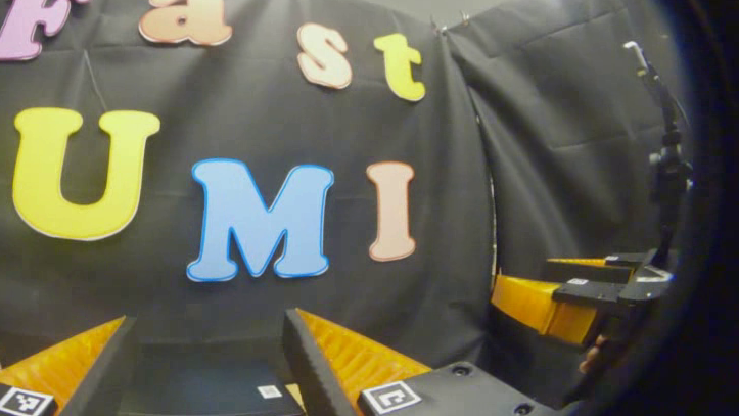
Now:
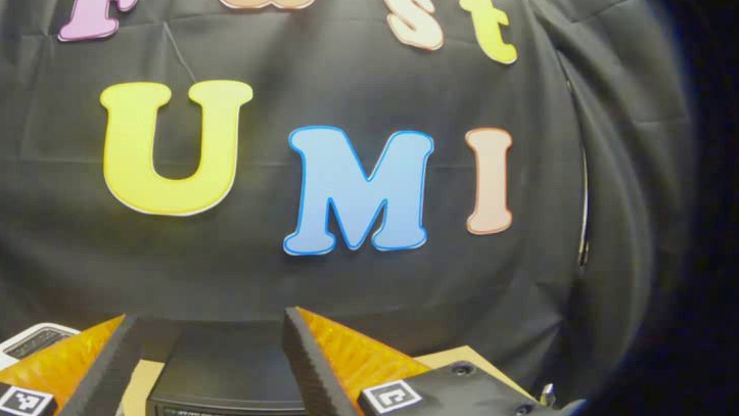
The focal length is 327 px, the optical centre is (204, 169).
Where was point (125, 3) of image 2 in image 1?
[51, 28]
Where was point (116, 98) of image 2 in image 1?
[29, 122]
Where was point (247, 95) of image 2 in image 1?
[155, 127]
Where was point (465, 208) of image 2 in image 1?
[367, 236]
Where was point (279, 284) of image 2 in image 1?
[183, 309]
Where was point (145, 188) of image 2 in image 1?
[52, 212]
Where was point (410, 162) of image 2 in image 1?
[310, 194]
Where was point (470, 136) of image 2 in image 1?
[371, 170]
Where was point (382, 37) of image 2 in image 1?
[291, 75]
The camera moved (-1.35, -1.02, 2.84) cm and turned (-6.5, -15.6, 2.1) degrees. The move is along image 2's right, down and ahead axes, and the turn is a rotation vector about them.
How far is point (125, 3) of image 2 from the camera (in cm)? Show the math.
In image 1: (51, 28)
Lens distortion: too large to triangulate
Estimated depth ≈ 80.0 cm
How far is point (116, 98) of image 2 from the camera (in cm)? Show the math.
In image 1: (29, 122)
Lens distortion: too large to triangulate
Estimated depth ≈ 75.9 cm
